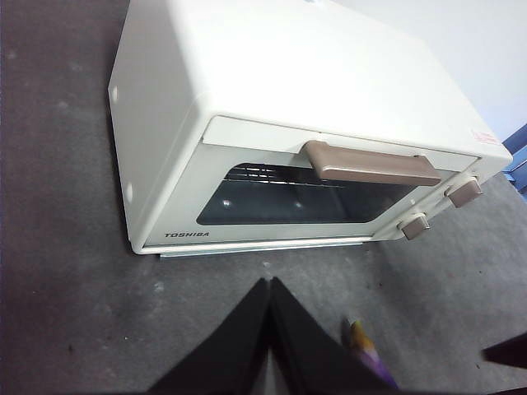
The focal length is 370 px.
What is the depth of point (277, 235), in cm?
39.6
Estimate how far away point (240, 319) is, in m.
0.09
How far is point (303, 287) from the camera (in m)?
0.43
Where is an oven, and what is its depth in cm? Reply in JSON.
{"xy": [272, 99], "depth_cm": 23.8}
